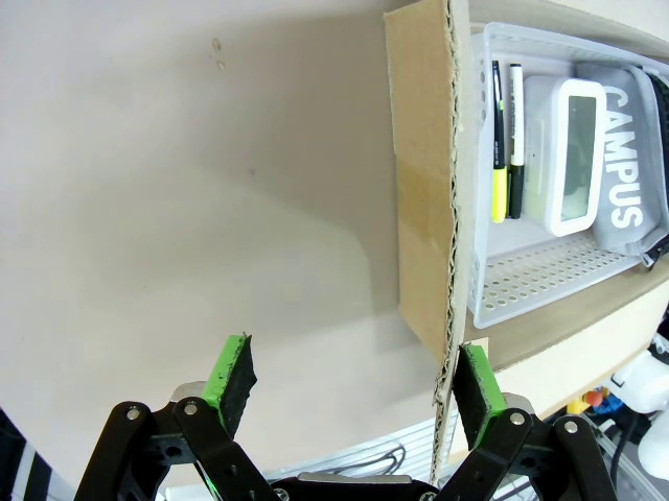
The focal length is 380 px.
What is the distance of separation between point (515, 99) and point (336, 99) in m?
0.147

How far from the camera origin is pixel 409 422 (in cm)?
42.2

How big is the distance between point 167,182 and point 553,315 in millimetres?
327

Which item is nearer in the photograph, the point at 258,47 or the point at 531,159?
the point at 258,47

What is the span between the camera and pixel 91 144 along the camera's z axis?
8.40 inches

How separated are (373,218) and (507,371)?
0.522 ft

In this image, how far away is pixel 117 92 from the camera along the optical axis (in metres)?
0.205

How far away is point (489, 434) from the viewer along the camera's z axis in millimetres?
86

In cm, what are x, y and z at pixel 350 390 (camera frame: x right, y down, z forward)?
(1.6, 13.8, 37.1)

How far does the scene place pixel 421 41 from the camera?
0.614 feet

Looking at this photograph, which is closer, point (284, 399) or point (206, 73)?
point (206, 73)

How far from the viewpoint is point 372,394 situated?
381mm

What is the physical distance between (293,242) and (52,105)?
207 mm

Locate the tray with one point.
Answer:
(534, 266)

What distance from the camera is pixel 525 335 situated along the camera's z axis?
0.917ft

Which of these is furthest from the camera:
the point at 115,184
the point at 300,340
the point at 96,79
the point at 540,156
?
the point at 300,340

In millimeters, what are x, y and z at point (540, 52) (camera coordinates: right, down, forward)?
(178, -175, 261)

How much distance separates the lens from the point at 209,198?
25.5 centimetres
